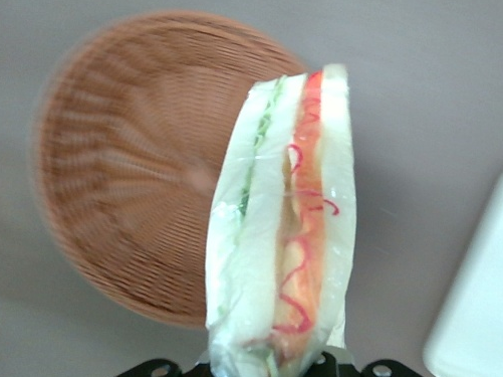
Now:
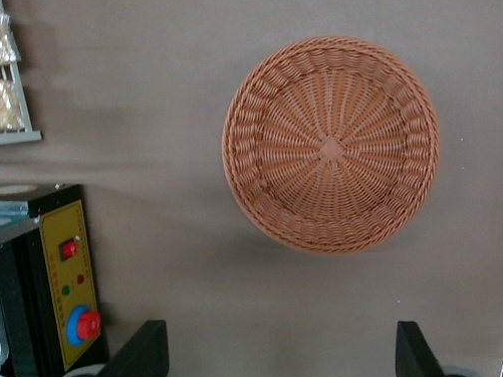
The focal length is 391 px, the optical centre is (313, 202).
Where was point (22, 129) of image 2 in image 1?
out of view
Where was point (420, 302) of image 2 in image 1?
out of view
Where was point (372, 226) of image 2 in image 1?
hidden
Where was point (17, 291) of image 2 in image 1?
out of view
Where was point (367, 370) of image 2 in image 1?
out of view
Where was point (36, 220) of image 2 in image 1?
out of view
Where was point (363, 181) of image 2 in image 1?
hidden
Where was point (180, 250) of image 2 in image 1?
out of view
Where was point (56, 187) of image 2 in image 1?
out of view
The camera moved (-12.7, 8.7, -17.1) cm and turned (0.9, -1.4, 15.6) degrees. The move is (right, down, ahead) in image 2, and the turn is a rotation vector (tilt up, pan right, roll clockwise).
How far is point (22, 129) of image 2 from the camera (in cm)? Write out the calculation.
Same point in image 1: out of view, so can't triangulate
Depth by eye ~ 55.5 cm
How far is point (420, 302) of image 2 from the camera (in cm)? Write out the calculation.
Same point in image 1: out of view, so can't triangulate
Depth by eye ~ 64.1 cm
